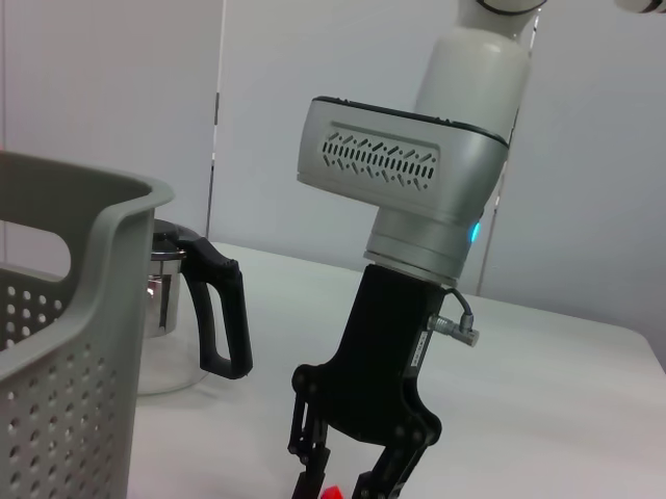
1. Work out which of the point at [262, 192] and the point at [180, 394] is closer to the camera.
The point at [180, 394].
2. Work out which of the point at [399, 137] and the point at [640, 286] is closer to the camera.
The point at [399, 137].
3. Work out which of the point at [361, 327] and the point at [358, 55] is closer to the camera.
The point at [361, 327].
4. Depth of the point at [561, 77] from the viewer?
~76.5 cm.
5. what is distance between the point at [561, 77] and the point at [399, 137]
~54.8 cm.
